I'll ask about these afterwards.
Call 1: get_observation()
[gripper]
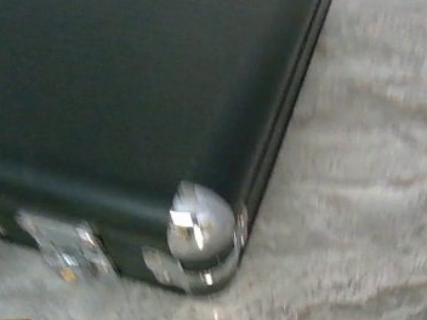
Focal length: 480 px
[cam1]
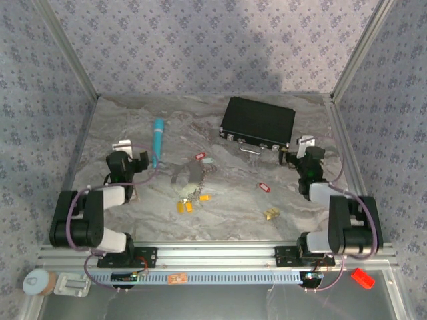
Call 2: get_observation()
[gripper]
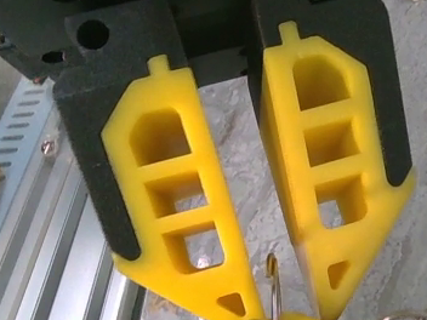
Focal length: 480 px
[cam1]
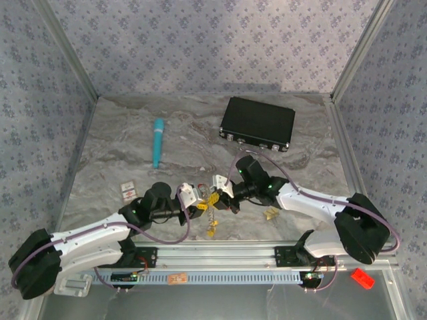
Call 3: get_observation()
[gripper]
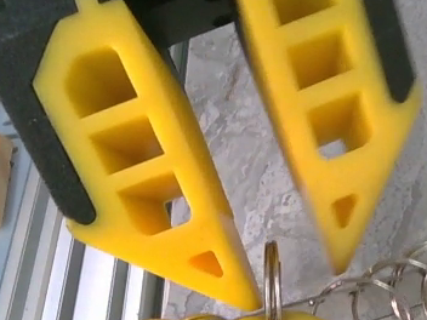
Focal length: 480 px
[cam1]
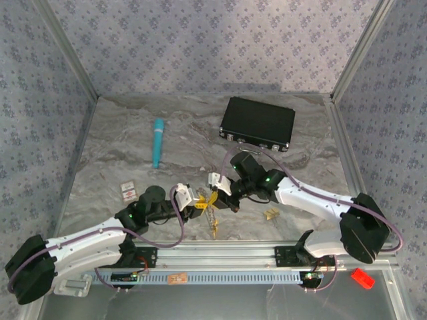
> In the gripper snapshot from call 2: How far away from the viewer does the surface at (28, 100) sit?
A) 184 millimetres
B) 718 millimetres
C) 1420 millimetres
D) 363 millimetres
D) 363 millimetres
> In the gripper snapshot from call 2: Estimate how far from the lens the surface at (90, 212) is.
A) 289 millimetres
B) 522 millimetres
A) 289 millimetres
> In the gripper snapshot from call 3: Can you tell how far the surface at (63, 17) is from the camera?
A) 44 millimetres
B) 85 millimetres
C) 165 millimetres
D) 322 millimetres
B) 85 millimetres
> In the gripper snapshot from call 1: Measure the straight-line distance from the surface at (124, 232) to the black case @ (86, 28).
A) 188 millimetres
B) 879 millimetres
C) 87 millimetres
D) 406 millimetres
C) 87 millimetres
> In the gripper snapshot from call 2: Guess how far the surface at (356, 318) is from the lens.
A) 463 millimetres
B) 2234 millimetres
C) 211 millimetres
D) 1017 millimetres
C) 211 millimetres
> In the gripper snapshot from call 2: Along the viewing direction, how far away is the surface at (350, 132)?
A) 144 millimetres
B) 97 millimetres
B) 97 millimetres
